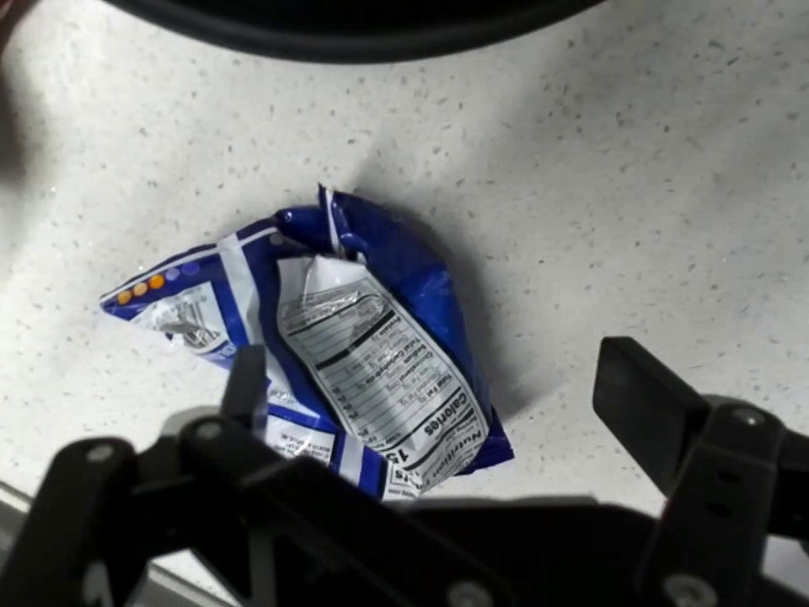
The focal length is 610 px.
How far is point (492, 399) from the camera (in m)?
0.28
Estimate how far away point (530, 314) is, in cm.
26.0
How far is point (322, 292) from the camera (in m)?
0.23
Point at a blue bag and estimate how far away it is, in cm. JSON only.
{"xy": [324, 285], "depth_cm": 22.6}
